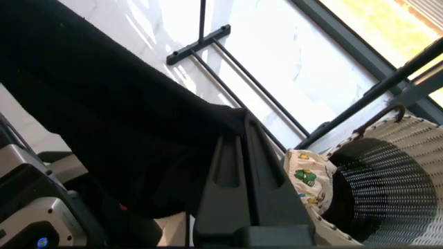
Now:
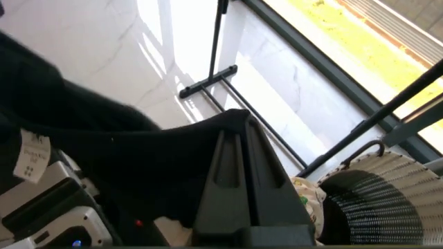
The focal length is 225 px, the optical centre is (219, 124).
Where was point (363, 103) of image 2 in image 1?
[369, 63]
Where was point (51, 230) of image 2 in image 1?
[8, 228]
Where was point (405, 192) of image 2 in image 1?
[419, 160]
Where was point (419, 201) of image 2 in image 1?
[434, 169]
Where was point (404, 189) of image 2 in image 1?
[419, 156]
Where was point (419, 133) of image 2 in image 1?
[429, 95]
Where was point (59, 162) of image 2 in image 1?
[11, 146]
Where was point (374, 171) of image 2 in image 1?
[387, 138]
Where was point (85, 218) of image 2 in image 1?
[50, 211]
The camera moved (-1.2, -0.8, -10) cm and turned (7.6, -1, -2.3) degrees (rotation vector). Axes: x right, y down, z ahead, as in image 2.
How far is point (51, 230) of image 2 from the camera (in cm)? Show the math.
Same point in image 1: (8, 228)
Lens distortion: small
Without the rotation = (8, 228) rotated by (-7.6, 1, 2.3) degrees = (-4, 255)
Shift in x = -4 - 51 = -55 px
Pixels from centre = -4 - 219 = -223 px
Depth = (focal length * move right - pixels from centre * move ahead) / shift = (225 * (-1.2) - (-223) * (-10)) / (-55) = (-270 - 2230) / (-55) = -2500 / (-55) = 45.5 cm
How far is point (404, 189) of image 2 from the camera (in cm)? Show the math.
Same point in image 1: (419, 156)
Lens distortion: too large to triangulate
Depth: about 69.3 cm
